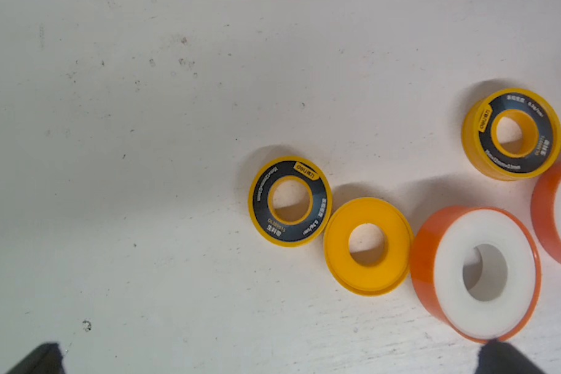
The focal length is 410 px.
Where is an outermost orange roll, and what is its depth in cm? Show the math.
Position in the image: (481, 234)
Edge pixels: (411, 274), (541, 274)
Size in pixels = 541 - 411 = 130 px
True size ≈ 7.6 cm
Distance = focal length * true size / size in pixels = 410 * 7.6 / 130 = 24.0 cm
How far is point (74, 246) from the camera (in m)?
0.285
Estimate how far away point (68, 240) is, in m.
0.286
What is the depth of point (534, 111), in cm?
26.4
